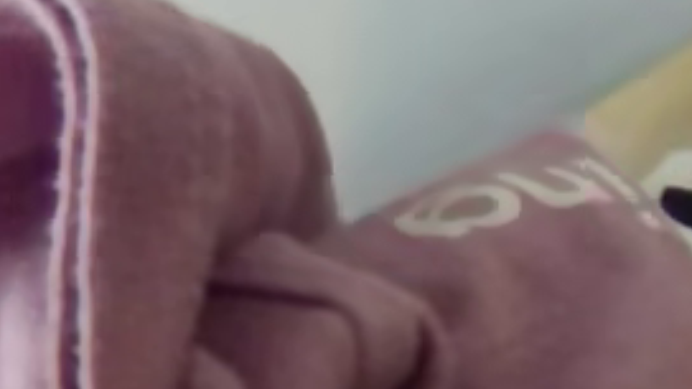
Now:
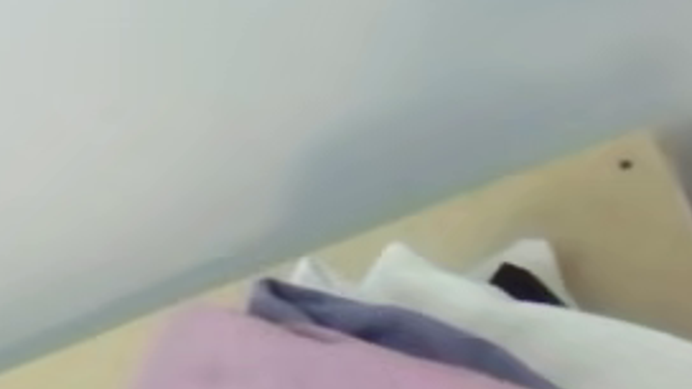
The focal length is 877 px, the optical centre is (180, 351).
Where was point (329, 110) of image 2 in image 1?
[411, 45]
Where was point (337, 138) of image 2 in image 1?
[426, 74]
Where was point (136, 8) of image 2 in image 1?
out of view
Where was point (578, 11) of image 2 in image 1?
out of view
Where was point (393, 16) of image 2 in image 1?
out of view
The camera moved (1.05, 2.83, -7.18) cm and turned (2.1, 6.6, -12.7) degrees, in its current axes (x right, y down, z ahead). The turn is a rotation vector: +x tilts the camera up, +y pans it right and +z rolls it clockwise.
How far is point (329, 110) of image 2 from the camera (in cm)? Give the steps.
Same point in image 1: (411, 45)
Lens distortion: too large to triangulate
Depth by eye ~ 51.6 cm
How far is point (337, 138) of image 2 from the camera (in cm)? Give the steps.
Same point in image 1: (426, 74)
Lens distortion: too large to triangulate
Depth by eye ~ 53.4 cm
